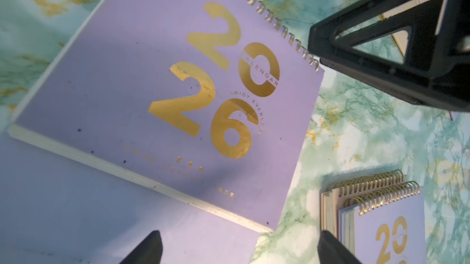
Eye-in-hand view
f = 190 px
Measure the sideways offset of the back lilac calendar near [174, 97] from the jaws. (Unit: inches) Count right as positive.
-1.4
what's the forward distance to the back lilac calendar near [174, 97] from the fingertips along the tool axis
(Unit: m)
0.044
